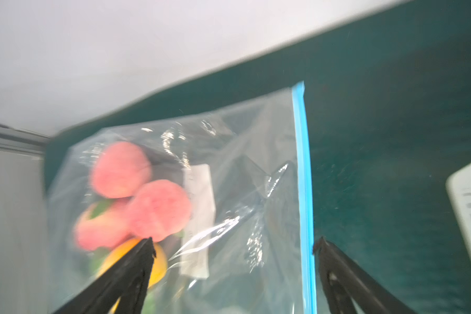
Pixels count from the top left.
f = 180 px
Along the gripper's pointing direction, the yellow fruit at 159,263 lies ahead of the fingertips by 8.8 centimeters.
To be in line with the yellow fruit at 159,263, the fingertips should slide 10.5 centimeters to the left.
Relative to the gripper, the white label at 202,217 is on the left.
To face the yellow fruit at 159,263 head-on, the arm should shift in its camera frame down.
The along-axis distance from the fingertips to the white label at 202,217 works out to 12.2 centimeters.
